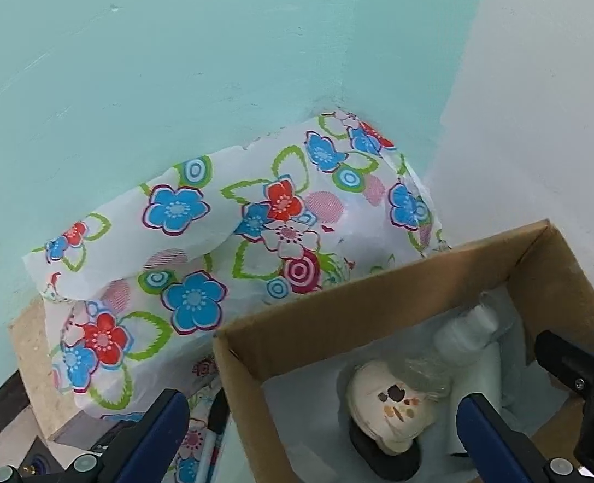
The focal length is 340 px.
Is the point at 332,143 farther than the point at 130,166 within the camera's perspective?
Yes

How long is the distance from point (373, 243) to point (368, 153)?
0.151 m

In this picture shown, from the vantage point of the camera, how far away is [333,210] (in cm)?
46.7

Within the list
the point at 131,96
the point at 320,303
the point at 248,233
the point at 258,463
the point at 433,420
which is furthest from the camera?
the point at 248,233

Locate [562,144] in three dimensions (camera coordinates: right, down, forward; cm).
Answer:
(32.4, -13.3, 30.6)

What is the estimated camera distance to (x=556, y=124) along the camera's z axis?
0.302 m

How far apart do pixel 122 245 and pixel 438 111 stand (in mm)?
464

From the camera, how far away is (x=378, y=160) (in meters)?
0.510

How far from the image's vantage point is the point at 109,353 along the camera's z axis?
1.097ft

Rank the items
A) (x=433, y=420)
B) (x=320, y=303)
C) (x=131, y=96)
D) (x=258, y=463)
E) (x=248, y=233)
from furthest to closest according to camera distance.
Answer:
1. (x=248, y=233)
2. (x=131, y=96)
3. (x=433, y=420)
4. (x=320, y=303)
5. (x=258, y=463)

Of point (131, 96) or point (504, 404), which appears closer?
point (504, 404)

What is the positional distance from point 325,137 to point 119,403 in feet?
1.552

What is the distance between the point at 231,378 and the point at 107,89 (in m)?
0.330

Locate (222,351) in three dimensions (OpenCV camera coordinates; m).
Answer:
(-0.036, 0.051, 0.149)

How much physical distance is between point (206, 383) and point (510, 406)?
0.355 m

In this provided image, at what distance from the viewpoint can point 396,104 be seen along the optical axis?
1.586 ft

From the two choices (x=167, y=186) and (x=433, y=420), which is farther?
(x=167, y=186)

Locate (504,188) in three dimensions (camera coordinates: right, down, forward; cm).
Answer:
(29.0, -8.3, 40.6)

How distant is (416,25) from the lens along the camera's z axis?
0.379 meters

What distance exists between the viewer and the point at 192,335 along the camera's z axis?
0.361 m

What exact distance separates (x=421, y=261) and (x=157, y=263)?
0.999 feet

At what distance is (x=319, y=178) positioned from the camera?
0.479 m

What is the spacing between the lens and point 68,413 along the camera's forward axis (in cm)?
28.6
